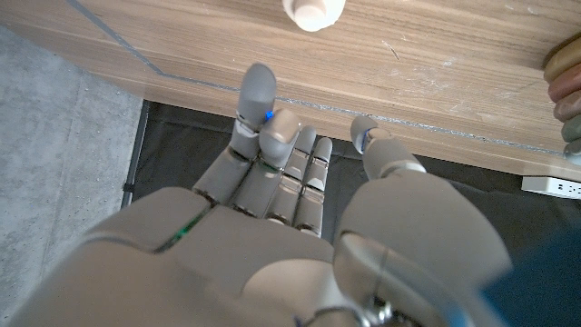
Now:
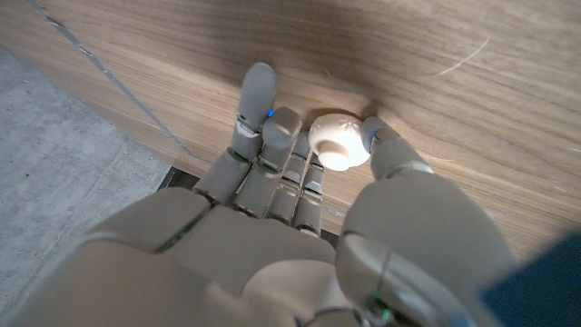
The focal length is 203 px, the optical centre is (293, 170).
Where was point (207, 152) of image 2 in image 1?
[180, 64]
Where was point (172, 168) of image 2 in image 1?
[145, 101]
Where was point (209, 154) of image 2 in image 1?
[182, 68]
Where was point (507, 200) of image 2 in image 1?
[467, 37]
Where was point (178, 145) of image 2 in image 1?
[144, 64]
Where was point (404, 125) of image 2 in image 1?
out of view
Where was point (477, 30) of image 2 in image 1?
out of view
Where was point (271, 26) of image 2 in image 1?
out of view
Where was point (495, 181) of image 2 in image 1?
[458, 15]
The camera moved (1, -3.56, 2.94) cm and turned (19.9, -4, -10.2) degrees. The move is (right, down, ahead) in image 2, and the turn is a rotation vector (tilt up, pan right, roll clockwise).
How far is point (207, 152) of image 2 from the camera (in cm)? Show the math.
In image 1: (180, 64)
Lens distortion: small, but non-square pixels can throw off triangulation
Depth by eye ≈ 35.8 cm
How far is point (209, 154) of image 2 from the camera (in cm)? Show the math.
In image 1: (182, 68)
Lens distortion: small, but non-square pixels can throw off triangulation
Depth by eye ≈ 36.9 cm
